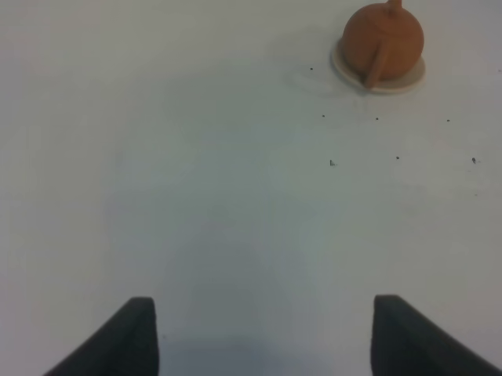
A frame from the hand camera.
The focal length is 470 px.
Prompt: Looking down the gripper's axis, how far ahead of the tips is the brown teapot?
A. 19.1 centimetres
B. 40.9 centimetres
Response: B.

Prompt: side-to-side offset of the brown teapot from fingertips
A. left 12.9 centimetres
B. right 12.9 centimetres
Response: B.

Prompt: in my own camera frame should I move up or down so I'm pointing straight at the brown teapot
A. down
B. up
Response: B.

